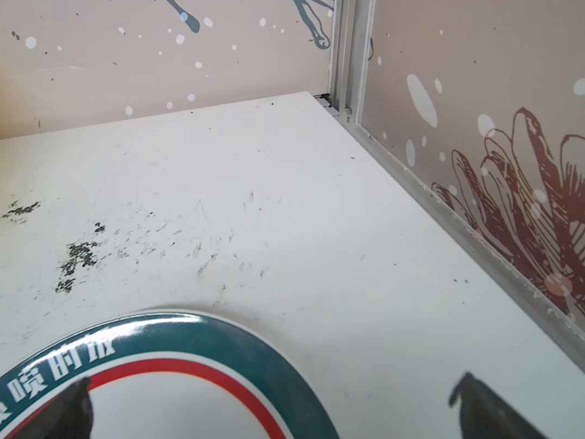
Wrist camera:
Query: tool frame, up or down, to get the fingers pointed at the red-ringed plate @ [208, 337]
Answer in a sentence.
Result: Go down.
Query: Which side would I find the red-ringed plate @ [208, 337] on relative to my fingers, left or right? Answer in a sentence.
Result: For the red-ringed plate @ [208, 337], it's left.
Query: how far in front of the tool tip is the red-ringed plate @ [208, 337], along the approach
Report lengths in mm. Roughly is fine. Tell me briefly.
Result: Around 91 mm to go.
